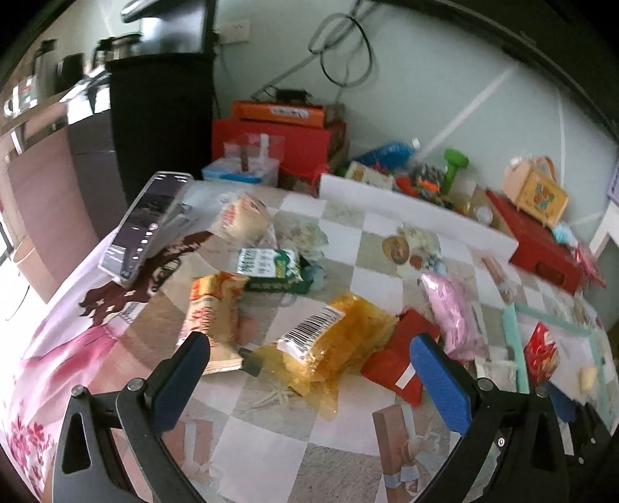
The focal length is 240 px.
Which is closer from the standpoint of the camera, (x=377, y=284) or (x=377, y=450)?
(x=377, y=450)

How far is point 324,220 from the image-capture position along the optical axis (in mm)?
329

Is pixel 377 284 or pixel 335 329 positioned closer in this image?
pixel 335 329

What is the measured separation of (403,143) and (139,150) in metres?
0.60

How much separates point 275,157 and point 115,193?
1.217ft

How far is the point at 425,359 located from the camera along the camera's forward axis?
0.09 metres

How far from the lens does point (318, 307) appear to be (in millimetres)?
233

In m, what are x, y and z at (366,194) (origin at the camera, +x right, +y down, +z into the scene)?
(0.098, -0.122, 0.380)

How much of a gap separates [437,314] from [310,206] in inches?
9.02

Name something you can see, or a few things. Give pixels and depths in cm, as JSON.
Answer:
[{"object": "translucent amber packet", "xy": [337, 344], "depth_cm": 15.7}, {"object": "green-and-white packet", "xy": [271, 265], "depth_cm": 23.4}]

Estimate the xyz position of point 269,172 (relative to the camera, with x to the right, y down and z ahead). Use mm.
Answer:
(-80, -196, 466)

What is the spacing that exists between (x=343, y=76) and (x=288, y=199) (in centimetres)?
44.7

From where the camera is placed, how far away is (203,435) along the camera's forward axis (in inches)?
5.20

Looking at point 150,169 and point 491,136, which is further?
point 491,136

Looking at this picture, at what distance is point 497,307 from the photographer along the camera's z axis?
25.4 cm

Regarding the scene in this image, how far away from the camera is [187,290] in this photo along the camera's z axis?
8.46 inches

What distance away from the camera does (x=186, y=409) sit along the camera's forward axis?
0.474ft

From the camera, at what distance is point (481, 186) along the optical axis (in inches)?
21.59
